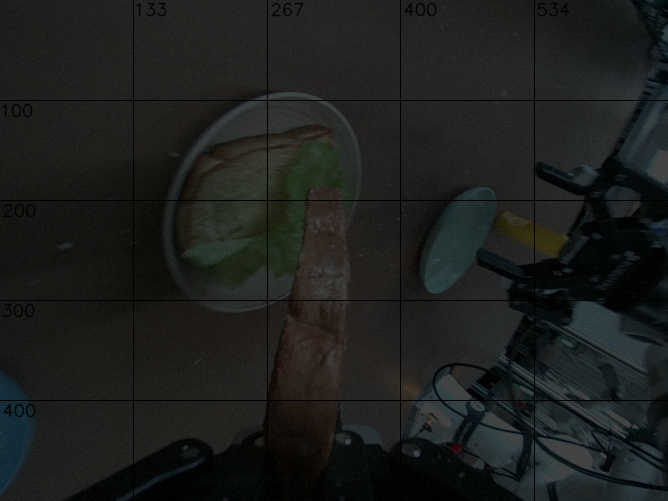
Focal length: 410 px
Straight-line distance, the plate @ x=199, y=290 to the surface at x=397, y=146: twenty-seven centimetres.
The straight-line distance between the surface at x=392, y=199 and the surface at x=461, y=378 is one hundred centimetres.
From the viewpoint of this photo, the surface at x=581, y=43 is sixty-nine centimetres away.
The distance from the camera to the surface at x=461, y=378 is one hundred thirty-two centimetres.
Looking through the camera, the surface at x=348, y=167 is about thirty-nine centimetres away.
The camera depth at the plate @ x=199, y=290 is thirty-three centimetres.
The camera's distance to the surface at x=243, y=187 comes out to thirty centimetres.
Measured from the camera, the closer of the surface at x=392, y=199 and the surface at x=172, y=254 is the surface at x=172, y=254.
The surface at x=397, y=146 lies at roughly forty-six centimetres from the camera.
